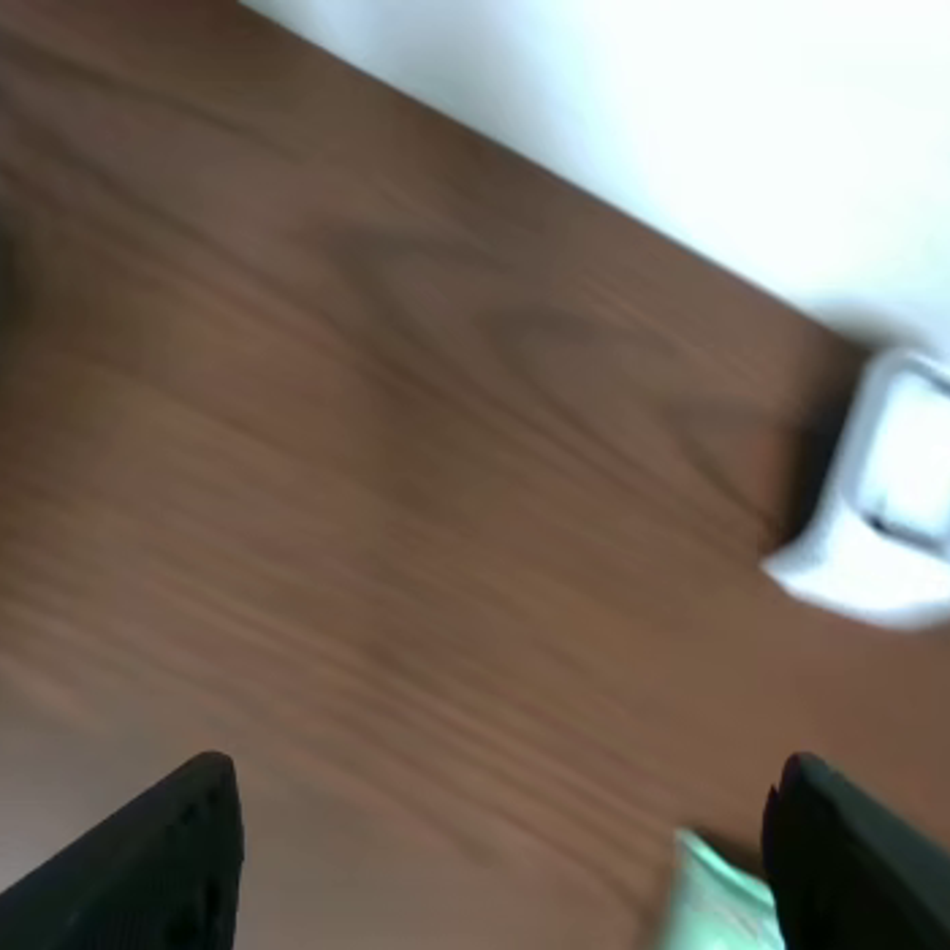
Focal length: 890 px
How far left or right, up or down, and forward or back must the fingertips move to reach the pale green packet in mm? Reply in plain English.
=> Estimate: 102 millimeters to the right, 292 millimeters down and 201 millimeters forward.
